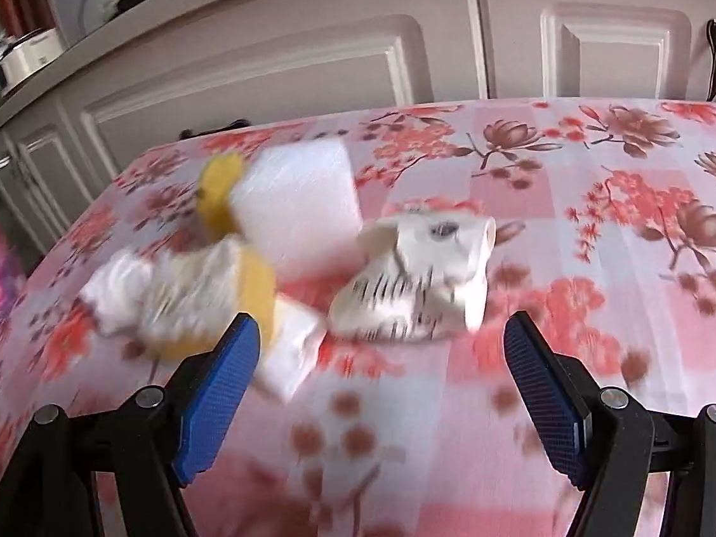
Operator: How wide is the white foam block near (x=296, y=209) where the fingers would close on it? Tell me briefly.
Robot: Maybe 0.06m.
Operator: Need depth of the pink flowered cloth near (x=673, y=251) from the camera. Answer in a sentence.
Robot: It's about 0.18m away.
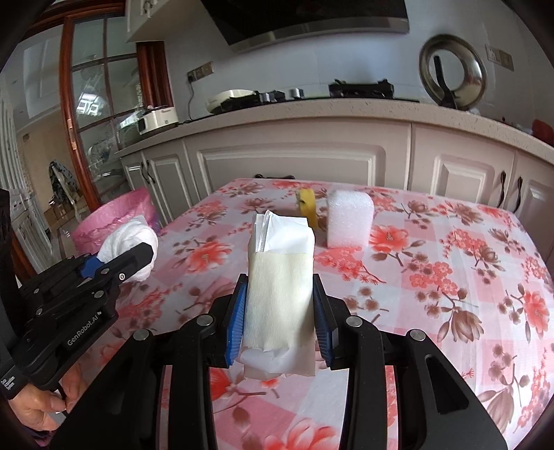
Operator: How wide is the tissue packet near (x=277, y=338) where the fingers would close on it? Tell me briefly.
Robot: Maybe 0.03m.
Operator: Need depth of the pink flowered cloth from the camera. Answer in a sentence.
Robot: It's about 0.19m away.
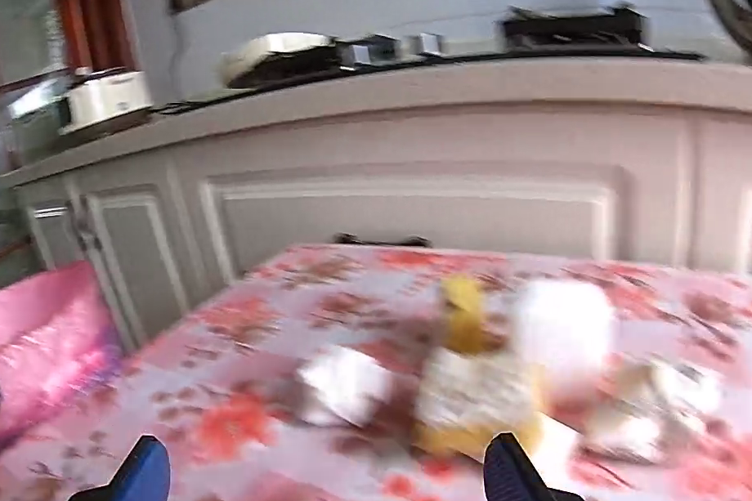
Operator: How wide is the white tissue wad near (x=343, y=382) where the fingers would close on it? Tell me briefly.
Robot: Maybe 0.06m.
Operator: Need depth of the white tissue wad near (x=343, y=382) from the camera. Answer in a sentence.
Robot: It's about 0.31m away.
